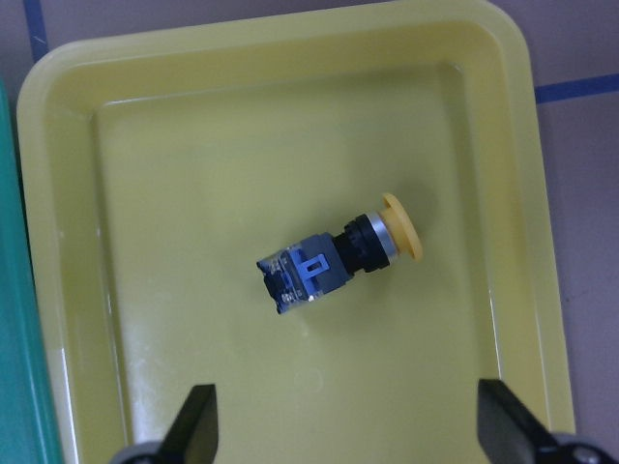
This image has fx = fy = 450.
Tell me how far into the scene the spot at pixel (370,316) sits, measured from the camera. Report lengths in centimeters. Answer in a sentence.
I'd estimate 25.1 cm.
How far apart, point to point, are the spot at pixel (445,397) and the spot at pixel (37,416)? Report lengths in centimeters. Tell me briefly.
Just about 21.5 cm.
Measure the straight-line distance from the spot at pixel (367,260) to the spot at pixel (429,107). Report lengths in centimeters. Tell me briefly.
9.8 cm
